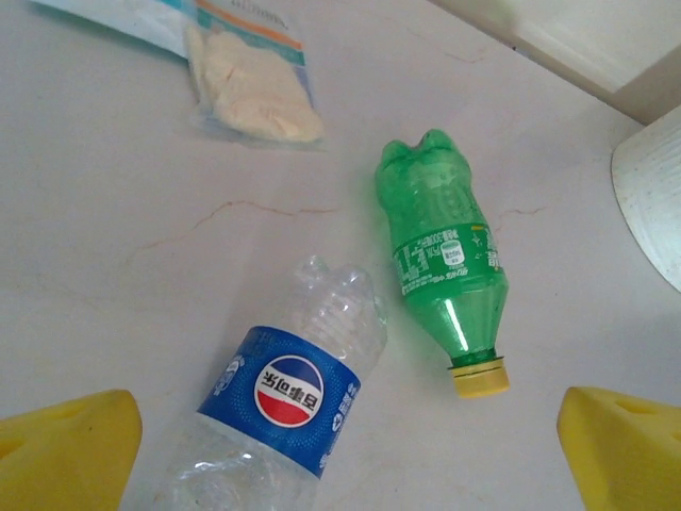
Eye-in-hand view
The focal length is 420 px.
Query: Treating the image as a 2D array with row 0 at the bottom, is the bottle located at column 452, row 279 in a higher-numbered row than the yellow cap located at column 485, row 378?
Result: yes
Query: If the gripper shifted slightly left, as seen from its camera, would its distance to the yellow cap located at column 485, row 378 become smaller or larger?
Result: larger
